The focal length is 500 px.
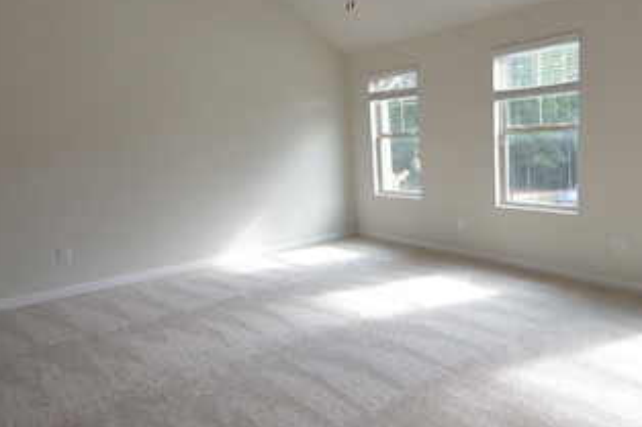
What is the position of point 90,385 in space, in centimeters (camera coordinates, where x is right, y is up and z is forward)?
(-124, -98, 332)

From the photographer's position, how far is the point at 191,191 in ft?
18.8

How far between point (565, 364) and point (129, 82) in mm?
4654

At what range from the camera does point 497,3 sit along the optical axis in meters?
4.31

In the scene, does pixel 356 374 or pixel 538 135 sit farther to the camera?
pixel 538 135

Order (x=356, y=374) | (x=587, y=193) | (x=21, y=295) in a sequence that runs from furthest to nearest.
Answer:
(x=21, y=295) → (x=587, y=193) → (x=356, y=374)

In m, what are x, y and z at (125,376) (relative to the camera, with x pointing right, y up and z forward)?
(-1.07, -0.96, 3.37)

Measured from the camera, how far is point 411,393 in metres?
2.69

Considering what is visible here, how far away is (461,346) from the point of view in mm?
3176

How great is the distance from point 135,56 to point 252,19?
129cm

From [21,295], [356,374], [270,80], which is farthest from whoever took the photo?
[270,80]

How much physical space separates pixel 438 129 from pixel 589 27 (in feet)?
6.65

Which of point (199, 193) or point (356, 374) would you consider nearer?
point (356, 374)

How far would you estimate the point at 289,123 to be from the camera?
6223 millimetres

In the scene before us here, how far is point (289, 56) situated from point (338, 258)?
2.47 meters

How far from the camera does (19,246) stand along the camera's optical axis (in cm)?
506

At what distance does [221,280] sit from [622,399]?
3.85 meters

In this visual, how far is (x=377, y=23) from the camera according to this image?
5540 mm

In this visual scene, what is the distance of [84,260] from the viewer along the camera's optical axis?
5323 millimetres

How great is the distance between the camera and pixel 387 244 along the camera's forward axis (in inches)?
248

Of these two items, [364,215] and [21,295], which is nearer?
[21,295]

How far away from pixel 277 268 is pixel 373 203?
5.56ft

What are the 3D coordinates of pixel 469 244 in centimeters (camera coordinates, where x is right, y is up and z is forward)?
(168, -34, 532)
